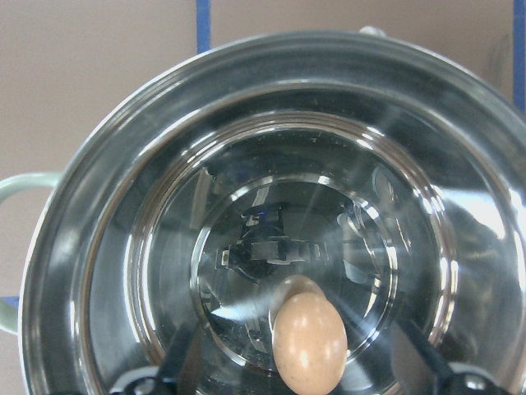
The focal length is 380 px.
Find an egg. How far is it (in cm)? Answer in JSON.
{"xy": [309, 337], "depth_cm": 21.1}
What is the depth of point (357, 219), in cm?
25.1
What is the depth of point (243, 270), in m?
0.254
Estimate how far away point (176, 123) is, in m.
0.163
